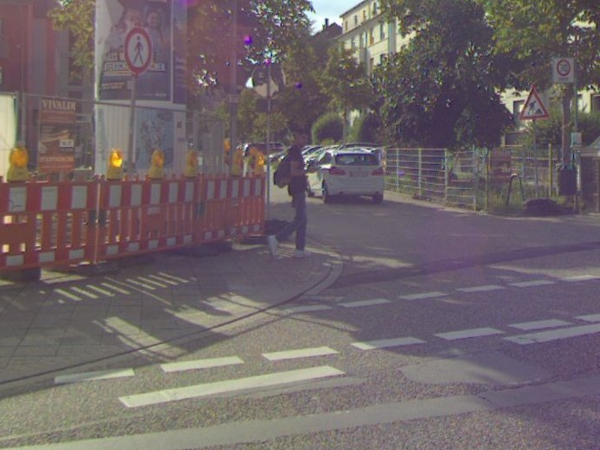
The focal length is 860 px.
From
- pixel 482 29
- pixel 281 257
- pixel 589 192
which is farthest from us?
pixel 482 29

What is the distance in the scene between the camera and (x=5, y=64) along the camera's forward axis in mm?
51425

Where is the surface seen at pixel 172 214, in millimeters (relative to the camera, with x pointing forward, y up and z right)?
(11782, 152, -1698)

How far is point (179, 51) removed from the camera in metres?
13.1

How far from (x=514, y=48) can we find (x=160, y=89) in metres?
13.1

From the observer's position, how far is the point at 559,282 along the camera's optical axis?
29.1 ft

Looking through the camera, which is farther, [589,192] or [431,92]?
[431,92]

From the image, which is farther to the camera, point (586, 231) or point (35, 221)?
point (586, 231)

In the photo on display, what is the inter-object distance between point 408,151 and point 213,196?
1930 cm

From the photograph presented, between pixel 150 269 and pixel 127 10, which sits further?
pixel 127 10

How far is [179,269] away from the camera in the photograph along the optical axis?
1030 cm

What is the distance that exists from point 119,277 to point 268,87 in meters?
6.14

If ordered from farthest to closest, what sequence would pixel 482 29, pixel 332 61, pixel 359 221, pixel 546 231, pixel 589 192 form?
pixel 332 61
pixel 482 29
pixel 589 192
pixel 359 221
pixel 546 231

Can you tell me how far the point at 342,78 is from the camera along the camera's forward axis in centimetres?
4364

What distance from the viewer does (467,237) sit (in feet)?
44.1

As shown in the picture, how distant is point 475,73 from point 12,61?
3444 centimetres

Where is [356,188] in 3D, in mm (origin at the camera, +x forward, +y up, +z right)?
(24859, 1027, 1677)

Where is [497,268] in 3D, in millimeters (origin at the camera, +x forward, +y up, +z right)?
(9906, -476, 2277)

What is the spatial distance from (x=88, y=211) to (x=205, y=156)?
4505 millimetres

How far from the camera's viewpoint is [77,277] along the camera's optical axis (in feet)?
32.1

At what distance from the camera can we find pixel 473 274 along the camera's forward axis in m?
9.42

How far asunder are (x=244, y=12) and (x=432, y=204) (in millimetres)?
8563

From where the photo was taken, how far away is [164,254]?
38.1 ft
